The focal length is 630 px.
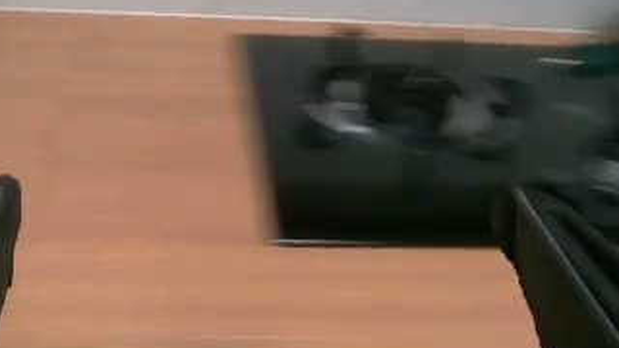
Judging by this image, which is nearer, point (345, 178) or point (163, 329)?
point (163, 329)

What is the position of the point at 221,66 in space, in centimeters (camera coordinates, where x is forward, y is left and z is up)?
(74.6, 10.6, 12.6)

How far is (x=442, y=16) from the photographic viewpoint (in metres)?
1.03

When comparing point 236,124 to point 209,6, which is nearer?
point 236,124

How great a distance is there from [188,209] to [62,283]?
0.418 ft

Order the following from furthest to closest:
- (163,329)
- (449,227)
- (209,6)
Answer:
(209,6), (449,227), (163,329)

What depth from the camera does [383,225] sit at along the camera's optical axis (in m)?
0.55

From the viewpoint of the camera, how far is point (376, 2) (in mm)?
987

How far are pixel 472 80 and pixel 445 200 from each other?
267mm

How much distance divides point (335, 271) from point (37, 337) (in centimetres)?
22.3

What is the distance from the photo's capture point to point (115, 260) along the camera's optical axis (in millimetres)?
451

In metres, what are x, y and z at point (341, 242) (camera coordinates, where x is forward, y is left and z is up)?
(0.517, -0.024, -0.056)

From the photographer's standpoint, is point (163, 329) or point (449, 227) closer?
point (163, 329)

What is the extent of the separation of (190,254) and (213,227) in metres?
0.04

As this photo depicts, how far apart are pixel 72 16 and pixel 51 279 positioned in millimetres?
494

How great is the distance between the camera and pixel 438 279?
1.629 feet

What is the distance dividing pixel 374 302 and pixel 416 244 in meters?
0.08

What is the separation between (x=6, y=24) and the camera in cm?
76.6

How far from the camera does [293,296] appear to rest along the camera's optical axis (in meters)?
0.46

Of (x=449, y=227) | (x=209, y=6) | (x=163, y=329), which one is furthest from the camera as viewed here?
(x=209, y=6)

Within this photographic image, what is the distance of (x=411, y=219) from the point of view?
0.56 metres

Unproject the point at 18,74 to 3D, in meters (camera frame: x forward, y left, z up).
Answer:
(0.666, 0.322, 0.112)

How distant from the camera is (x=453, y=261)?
1.703ft
